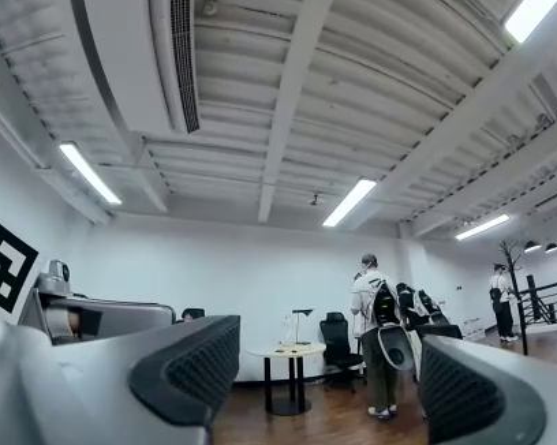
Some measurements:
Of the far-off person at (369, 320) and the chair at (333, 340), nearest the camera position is the far-off person.
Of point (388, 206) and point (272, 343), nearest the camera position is point (272, 343).
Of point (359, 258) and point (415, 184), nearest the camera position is point (415, 184).
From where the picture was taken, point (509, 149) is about 1.59 m away.
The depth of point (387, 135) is 1.94 m.
